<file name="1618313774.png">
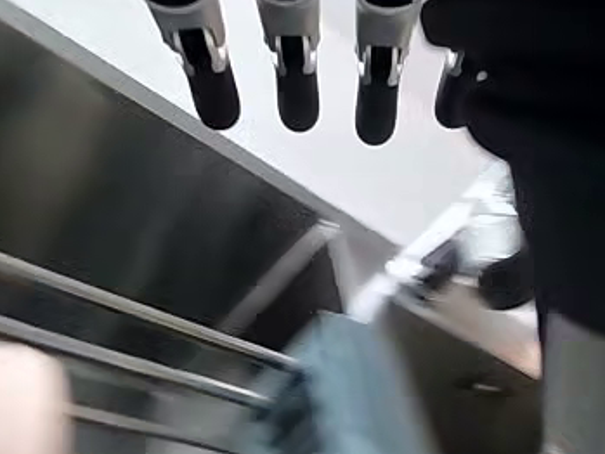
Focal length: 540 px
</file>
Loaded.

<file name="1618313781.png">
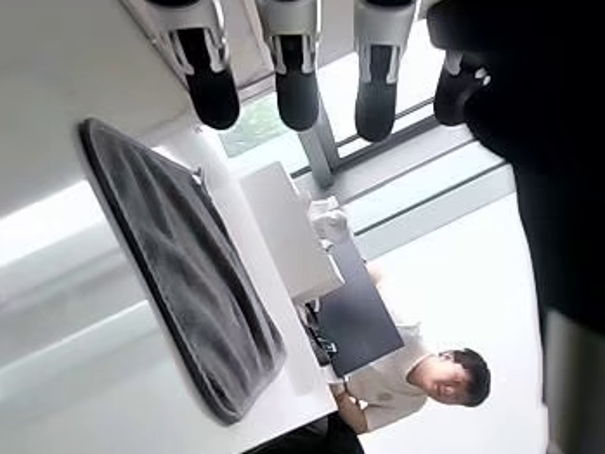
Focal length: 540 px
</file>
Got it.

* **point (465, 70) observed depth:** 15 cm.
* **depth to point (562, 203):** 5 cm.
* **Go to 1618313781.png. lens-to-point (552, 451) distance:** 8 cm.
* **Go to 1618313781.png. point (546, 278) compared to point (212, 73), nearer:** Point (546, 278).
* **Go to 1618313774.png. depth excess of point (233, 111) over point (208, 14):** 3 cm.
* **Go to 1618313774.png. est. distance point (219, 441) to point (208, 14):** 21 cm.
